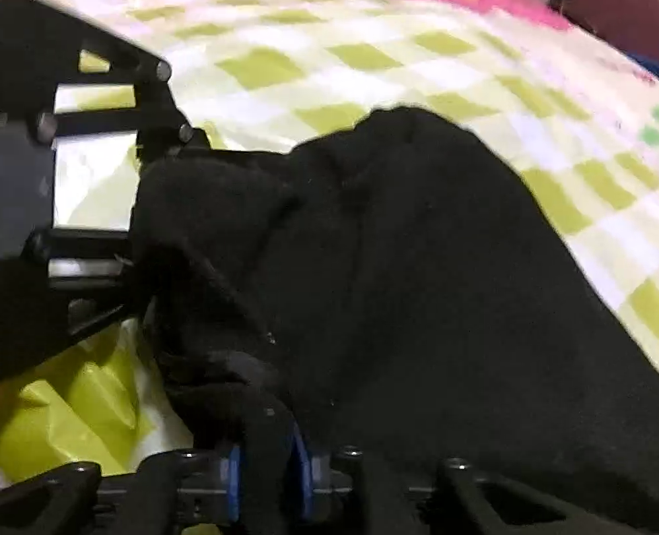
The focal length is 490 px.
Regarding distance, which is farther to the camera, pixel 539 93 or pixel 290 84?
pixel 539 93

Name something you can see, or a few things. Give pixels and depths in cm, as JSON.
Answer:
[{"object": "bed", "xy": [333, 42], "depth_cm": 43.2}]

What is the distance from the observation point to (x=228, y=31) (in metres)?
0.42

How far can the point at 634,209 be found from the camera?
0.36 meters

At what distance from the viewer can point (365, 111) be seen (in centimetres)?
33.3

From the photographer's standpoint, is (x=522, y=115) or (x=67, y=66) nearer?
(x=67, y=66)

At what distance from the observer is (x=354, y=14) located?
51.0 centimetres

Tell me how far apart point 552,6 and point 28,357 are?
234.8 cm

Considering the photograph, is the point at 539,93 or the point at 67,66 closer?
the point at 67,66

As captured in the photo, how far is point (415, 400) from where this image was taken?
0.16 metres

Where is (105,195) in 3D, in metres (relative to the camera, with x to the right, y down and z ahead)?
(-0.108, -0.037, 0.220)

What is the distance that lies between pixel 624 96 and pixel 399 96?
52.7cm

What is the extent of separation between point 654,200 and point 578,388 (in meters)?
0.32

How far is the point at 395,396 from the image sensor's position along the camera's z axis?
0.520 ft

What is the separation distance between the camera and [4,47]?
104mm

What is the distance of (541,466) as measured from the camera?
5.65 inches

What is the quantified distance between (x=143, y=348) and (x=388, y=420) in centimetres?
8.9

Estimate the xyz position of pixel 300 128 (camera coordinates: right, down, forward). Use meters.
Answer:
(-0.016, -0.087, 0.298)
